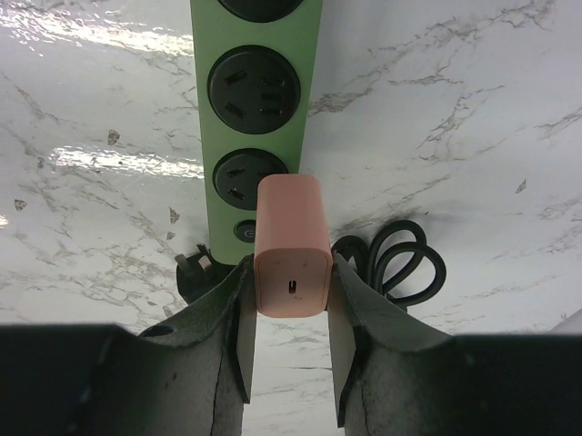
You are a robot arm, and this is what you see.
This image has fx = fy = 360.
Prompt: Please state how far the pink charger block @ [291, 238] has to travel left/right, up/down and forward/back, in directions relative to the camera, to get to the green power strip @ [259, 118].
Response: Left 1.4 cm / up 4.9 cm / forward 2.3 cm.

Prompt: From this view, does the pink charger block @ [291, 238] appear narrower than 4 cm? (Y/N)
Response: Y.

